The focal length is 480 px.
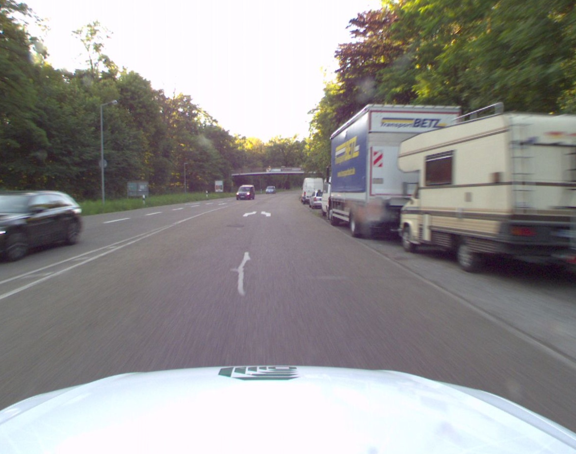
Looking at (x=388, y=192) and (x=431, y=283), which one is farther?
(x=388, y=192)

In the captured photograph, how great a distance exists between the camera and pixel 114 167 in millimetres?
40377

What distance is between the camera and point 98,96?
49.4m

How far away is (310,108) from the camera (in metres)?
66.5

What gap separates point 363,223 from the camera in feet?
50.2

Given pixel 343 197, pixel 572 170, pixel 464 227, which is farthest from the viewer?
pixel 343 197

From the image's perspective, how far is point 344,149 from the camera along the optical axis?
17413 mm

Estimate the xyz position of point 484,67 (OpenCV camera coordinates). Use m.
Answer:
(6.74, -5.53, 16.75)

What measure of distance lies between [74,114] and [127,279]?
39100mm

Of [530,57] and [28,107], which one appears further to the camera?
[28,107]

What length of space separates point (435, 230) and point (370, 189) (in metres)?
3.66

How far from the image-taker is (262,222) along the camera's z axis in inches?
822

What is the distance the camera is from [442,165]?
9.98 metres

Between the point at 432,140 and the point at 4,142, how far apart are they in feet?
98.0

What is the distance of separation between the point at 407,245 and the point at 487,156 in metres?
4.30

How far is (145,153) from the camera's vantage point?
57.8m

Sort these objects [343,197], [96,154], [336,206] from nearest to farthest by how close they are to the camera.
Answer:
[343,197], [336,206], [96,154]

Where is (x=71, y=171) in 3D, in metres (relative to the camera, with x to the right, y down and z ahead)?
(-15.96, -4.01, 33.77)

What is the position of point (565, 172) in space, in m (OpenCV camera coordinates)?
(4.20, -0.85, 7.60)

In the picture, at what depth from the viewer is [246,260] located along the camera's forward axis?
10.0m

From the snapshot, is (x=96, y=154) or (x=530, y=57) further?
(x=96, y=154)

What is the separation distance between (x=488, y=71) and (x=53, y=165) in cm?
3024

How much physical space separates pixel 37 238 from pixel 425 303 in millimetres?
8651
